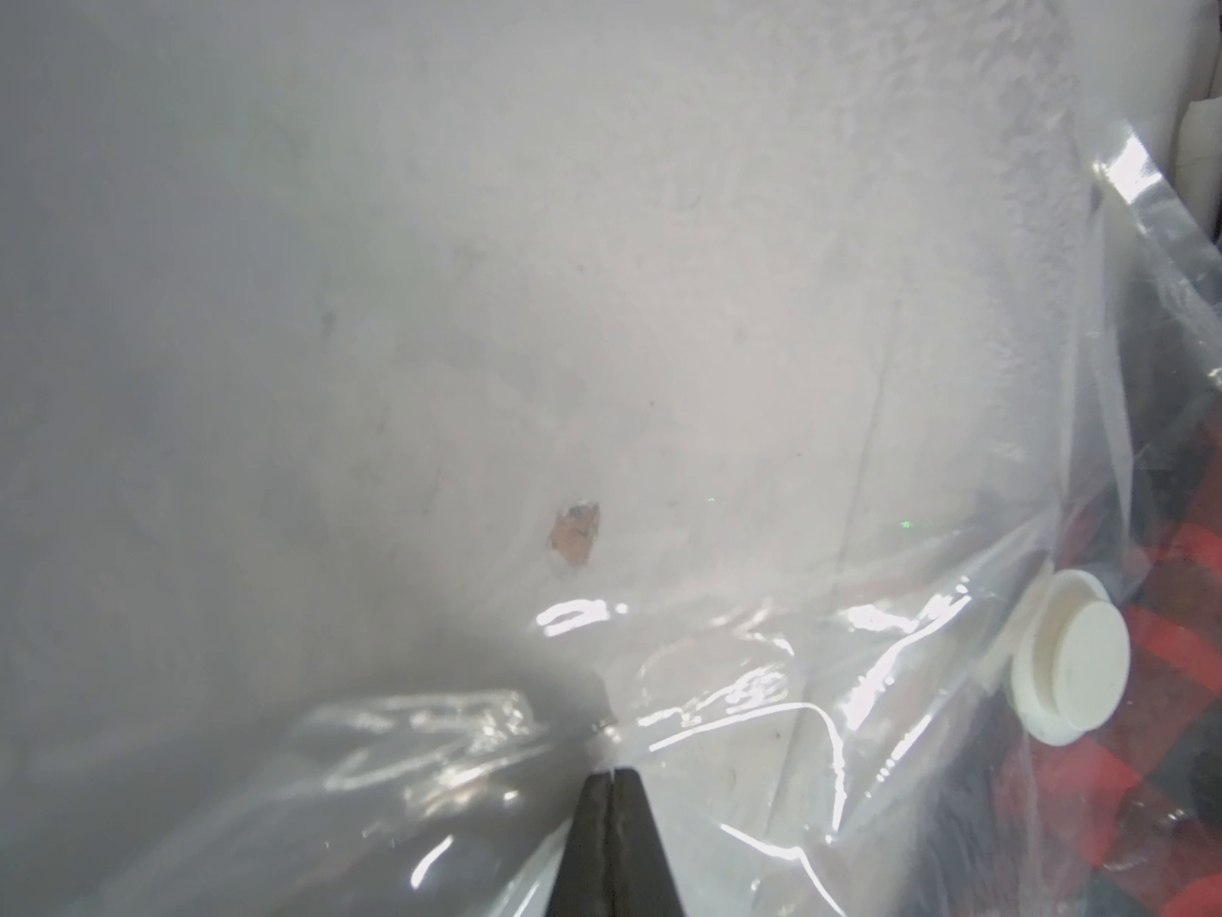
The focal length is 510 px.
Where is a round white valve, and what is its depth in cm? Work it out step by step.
Position in the image: (1069, 656)
Opposite edges: (1038, 740), (1104, 586)
Size in the image = √((1104 - 1038)² + (740 - 586)²) = 168 px
Real size ≈ 5.5 cm
Depth = focal length · real size / size in the image = 510 · 5.5 / 168 = 16.7 cm
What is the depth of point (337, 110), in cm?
6.2
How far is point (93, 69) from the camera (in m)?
0.052
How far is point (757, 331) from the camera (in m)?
0.100
